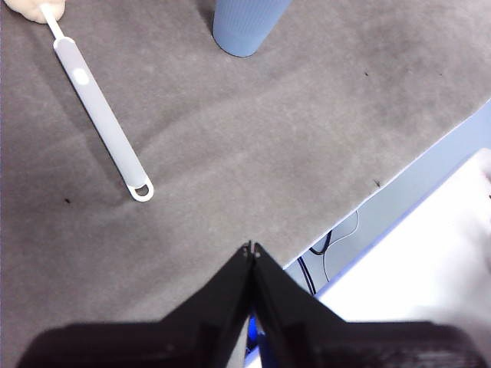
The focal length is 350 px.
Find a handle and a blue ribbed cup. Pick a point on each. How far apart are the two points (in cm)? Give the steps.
Handle: at (111, 133), depth: about 30.4 cm
Blue ribbed cup: at (242, 23), depth: about 35.7 cm
Gap across the image: about 16.5 cm
Depth gap = 35.7 - 30.4 = 5.3 cm
Distance = sqrt(gap across the image^2 + depth gap^2) = sqrt(16.5^2 + 5.3^2) = 17.3 cm
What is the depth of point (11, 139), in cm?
28.8
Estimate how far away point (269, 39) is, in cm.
43.5
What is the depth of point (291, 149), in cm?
38.1
